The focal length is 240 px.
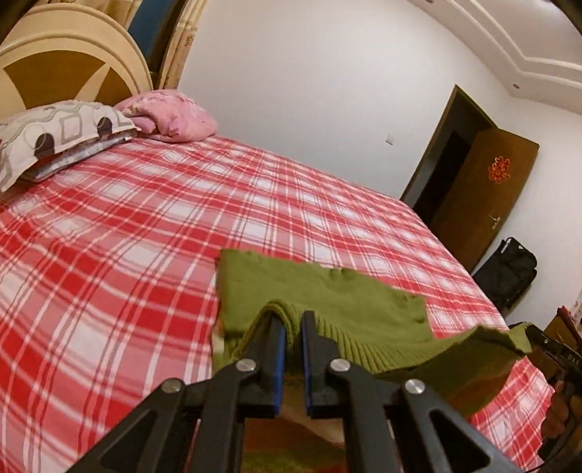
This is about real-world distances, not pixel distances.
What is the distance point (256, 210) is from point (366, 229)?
398mm

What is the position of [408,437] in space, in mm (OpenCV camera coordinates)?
(33, 55, 43)

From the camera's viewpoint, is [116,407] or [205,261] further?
[205,261]

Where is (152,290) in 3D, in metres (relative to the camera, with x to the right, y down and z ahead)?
(-0.181, 0.067, 0.271)

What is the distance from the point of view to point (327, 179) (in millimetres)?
1272

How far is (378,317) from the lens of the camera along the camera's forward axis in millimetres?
384

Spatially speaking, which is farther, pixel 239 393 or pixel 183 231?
pixel 183 231

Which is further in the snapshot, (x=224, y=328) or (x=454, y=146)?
(x=454, y=146)

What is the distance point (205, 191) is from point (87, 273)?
1.216 ft

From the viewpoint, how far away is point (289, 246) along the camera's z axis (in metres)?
0.499

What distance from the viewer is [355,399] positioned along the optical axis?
0.180ft

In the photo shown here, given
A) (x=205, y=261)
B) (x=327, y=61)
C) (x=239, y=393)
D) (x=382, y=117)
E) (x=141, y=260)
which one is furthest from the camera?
(x=382, y=117)

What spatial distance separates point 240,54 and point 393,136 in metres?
1.605

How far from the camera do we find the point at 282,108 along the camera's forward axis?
1.841 meters

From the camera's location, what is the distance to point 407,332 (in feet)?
1.229

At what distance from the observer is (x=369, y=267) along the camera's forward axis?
56.4cm

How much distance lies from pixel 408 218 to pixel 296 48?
1.627 m

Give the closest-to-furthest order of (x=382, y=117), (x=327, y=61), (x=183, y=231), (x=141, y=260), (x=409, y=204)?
(x=141, y=260), (x=183, y=231), (x=327, y=61), (x=382, y=117), (x=409, y=204)

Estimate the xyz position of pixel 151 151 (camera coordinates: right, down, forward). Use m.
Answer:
(-0.461, -0.292, 0.676)

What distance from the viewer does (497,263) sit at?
1747 mm

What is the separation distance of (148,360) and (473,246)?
9.494 feet

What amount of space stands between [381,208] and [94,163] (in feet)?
4.093

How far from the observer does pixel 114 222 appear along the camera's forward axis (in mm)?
347
